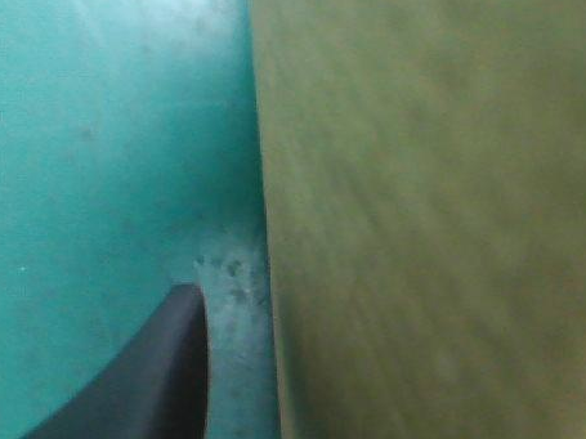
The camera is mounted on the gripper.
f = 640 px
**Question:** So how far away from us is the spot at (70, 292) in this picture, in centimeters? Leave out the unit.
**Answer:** 17.4

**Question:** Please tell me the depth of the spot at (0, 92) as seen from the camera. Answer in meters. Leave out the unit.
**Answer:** 0.157

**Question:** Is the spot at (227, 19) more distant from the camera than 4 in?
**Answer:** Yes

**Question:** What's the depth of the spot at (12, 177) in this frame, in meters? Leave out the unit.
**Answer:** 0.163

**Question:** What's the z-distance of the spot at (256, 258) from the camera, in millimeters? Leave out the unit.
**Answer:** 178

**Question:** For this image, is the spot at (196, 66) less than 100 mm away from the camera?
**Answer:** No

